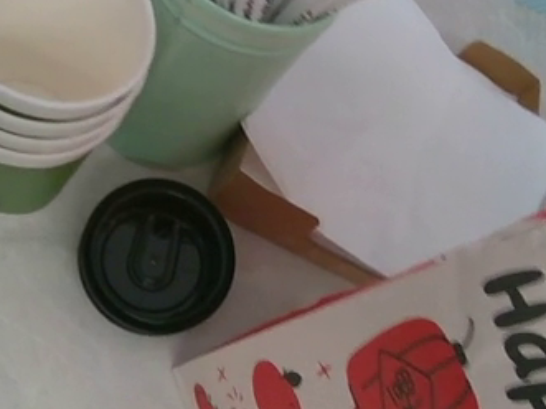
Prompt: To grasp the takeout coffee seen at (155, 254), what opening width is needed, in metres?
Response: ~0.091 metres.

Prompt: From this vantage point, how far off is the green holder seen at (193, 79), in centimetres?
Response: ~33.3 centimetres.

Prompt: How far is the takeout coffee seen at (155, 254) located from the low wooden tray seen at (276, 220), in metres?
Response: ~0.081 metres.

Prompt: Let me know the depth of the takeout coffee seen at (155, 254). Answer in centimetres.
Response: ~38.6 centimetres.

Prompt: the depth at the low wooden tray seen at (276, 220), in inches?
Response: ~16.2 inches.

